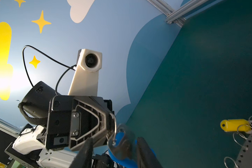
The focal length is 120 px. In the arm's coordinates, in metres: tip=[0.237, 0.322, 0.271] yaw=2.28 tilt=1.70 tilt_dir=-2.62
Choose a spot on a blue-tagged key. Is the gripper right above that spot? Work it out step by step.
Blue-tagged key: at (123, 145)
Going straight down, the gripper lands at: (120, 147)
Error right in the image ≈ 0.003 m
Error up in the image ≈ 0.000 m
Image right, in the arm's axes = (cos(yaw), sin(yaw)) = (cos(2.28), sin(2.28)) = (-0.651, 0.759)
Image up, in the arm's axes = (-sin(yaw), cos(yaw)) = (-0.759, -0.651)
Move = error right × image right + error up × image up = 0.003 × (-0.651, 0.759) + 0.000 × (-0.759, -0.651) = (-0.002, 0.002) m
New position = tip + move = (0.237, 0.322) + (-0.002, 0.002) = (0.235, 0.324) m
Length of the move = √((-0.002)² + 0.002²) = 0.003 m
Lined up (within 0.02 m)? 0.003 < 0.02, so yes
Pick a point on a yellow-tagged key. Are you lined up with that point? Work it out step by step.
Yellow-tagged key: at (234, 125)
Going straight down, the gripper lands at: (120, 147)
Error right in the image ≈ 0.077 m
Error up in the image ≈ 0.125 m
Image right, in the arm's axes = (cos(yaw), sin(yaw)) = (cos(2.28), sin(2.28)) = (-0.651, 0.759)
Image up, in the arm's axes = (-sin(yaw), cos(yaw)) = (-0.759, -0.651)
Move = error right × image right + error up × image up = 0.077 × (-0.651, 0.759) + 0.125 × (-0.759, -0.651) = (-0.145, -0.023) m
New position = tip + move = (0.237, 0.322) + (-0.145, -0.023) = (0.092, 0.299) m
Length of the move = √((-0.145)² + (-0.023)²) = 0.147 m
Lined up (within 0.02 m)? 0.147 ≥ 0.02, so no
